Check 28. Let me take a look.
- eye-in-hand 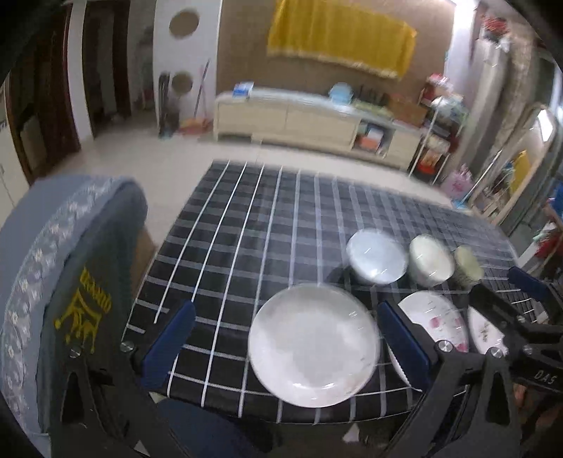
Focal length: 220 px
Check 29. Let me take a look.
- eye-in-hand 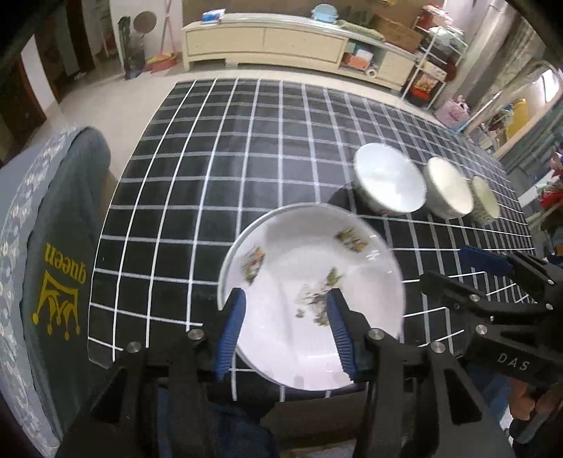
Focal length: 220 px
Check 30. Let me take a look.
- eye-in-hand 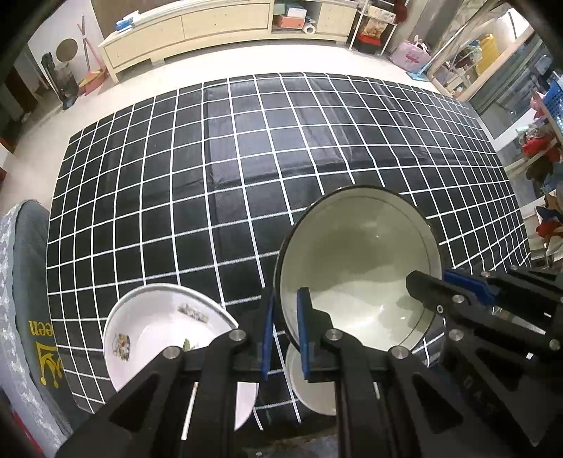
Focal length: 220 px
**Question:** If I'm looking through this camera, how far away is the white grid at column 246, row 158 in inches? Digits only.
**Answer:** 10.4

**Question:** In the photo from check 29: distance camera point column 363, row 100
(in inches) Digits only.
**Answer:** 17.0

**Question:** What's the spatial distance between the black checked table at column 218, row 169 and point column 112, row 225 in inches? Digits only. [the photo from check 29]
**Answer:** 7.0

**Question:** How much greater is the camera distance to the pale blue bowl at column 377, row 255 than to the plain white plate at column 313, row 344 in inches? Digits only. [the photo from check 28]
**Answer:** 4.4

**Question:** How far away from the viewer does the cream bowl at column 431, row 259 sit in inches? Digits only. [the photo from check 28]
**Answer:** 15.9

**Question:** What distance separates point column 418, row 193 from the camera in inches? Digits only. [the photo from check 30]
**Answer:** 11.1

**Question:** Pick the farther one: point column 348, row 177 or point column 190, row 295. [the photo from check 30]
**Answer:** point column 348, row 177

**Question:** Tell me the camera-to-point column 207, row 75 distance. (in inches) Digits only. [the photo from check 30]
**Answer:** 12.1

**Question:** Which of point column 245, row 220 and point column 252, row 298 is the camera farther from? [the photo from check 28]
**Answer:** point column 245, row 220

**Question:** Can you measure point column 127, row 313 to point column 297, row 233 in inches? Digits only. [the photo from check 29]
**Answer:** 8.9

